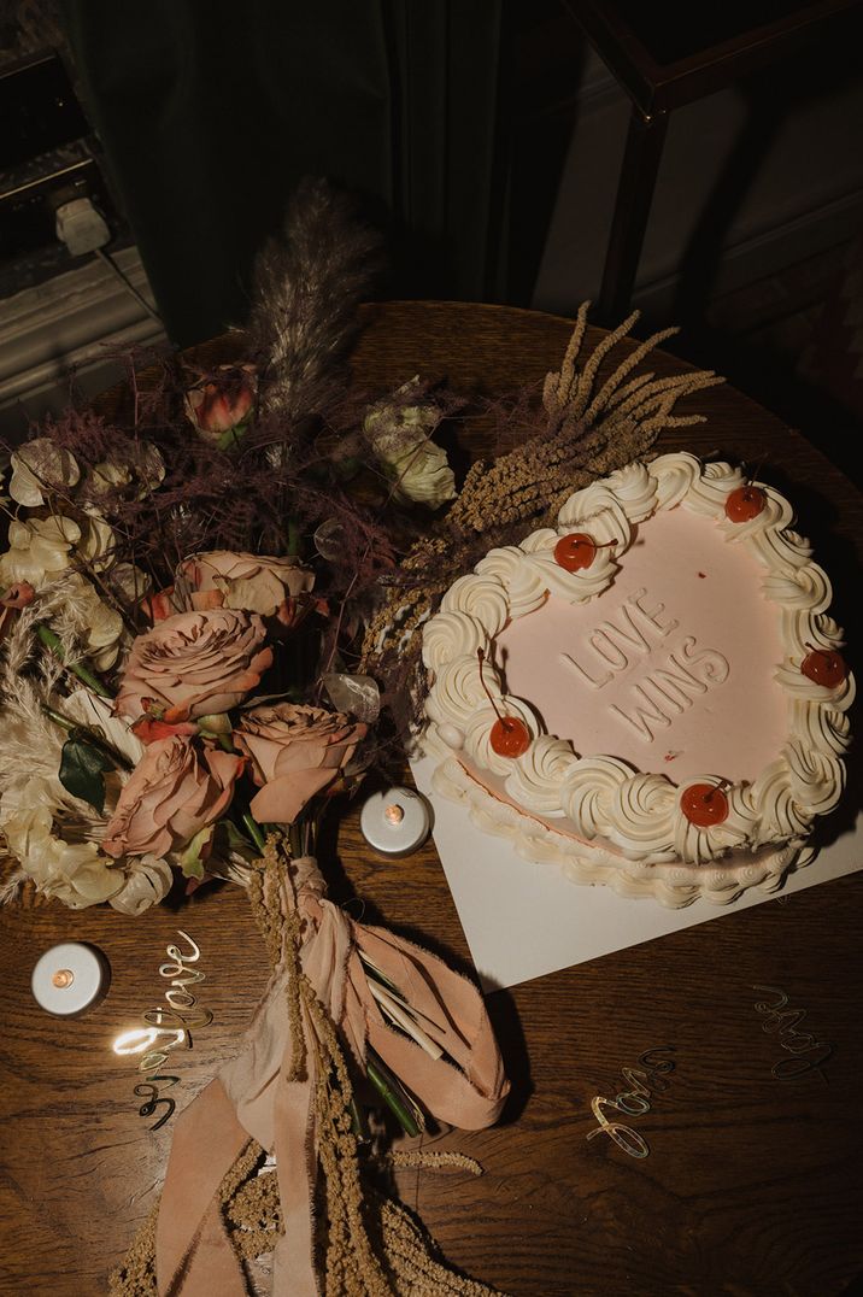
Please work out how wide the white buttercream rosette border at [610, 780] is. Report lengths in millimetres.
Close to 237 millimetres.

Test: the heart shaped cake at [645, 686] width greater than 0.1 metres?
yep

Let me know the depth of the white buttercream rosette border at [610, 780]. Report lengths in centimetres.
Looks like 77.9 centimetres.

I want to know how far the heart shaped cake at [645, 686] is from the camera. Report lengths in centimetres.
I'd say 80.7 centimetres.

